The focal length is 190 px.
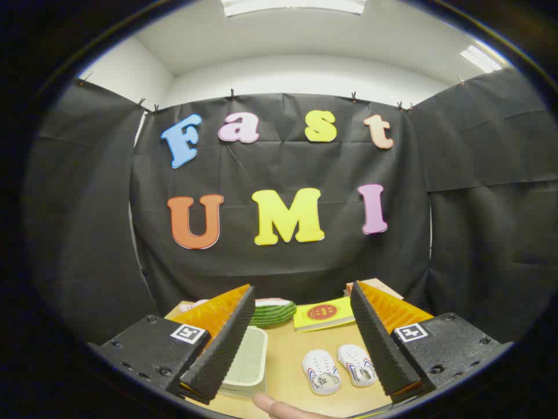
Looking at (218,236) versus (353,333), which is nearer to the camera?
(353,333)

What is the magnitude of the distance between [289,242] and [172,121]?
1.13 metres

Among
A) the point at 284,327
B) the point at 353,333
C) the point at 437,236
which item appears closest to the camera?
the point at 353,333

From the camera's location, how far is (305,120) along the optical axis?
0.92 m

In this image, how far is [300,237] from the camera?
89.3 cm

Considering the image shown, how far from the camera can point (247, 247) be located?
893mm

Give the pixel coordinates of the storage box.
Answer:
[246,361]

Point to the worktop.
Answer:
(285, 355)

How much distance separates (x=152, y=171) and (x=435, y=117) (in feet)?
5.77

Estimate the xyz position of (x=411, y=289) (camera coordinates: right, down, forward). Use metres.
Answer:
(0.814, 0.587, 0.853)

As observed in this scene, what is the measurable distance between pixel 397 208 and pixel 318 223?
0.47 m

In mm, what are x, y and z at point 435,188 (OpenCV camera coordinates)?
(919, -149, 821)

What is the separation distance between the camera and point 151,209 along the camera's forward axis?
0.90 metres

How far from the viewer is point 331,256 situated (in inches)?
34.65

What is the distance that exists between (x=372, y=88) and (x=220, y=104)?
3.430 feet

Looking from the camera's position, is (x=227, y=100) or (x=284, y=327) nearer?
(x=284, y=327)

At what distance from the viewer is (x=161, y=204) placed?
905 mm

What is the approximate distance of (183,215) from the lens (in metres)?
0.91

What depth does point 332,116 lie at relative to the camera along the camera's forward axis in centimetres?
92.3
